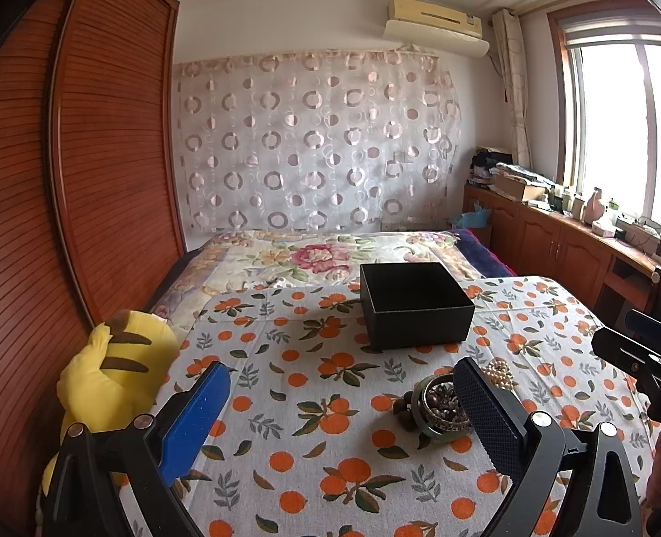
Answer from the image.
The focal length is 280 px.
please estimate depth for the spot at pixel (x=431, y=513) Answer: around 14.1 centimeters
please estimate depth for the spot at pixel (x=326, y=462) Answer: around 19.4 centimeters
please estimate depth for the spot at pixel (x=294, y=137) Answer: around 194.5 centimeters
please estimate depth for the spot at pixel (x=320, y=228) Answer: around 226.0 centimeters
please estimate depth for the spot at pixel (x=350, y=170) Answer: around 208.3 centimeters
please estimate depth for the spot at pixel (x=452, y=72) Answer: around 173.9 centimeters
